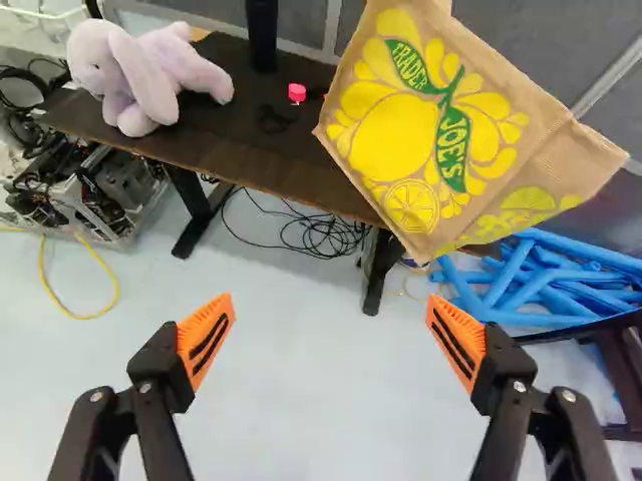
What is the distance between the point at <101, 361> and the point at <530, 323>, measured point to point, in m?
Answer:
1.680 m
Depth reading at the point at <101, 361>, in m?
Answer:
0.825 m
Camera-to-point at <422, 405> range, in m?
Answer:
0.942 m
closer to camera: the point at <448, 176> or the point at <530, 323>?
Answer:
the point at <448, 176>
